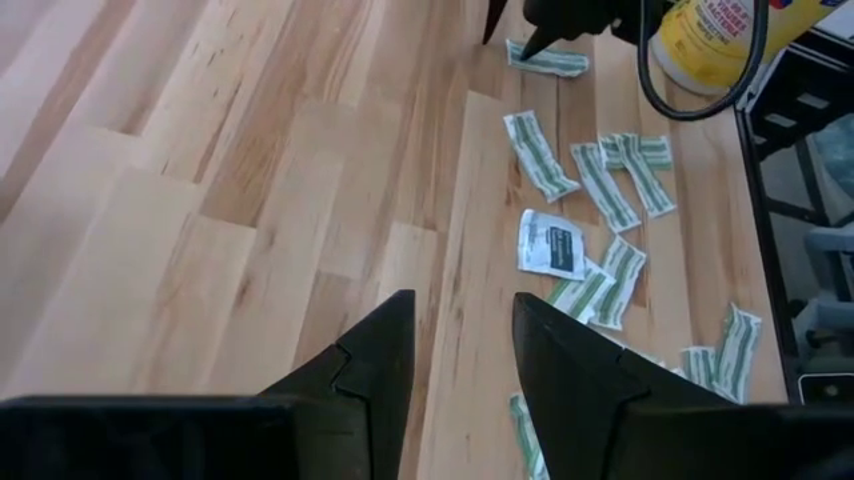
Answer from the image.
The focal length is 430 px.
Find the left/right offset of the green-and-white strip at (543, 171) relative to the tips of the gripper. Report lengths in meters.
right 0.088
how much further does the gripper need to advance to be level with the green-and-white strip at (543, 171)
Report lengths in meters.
0.277
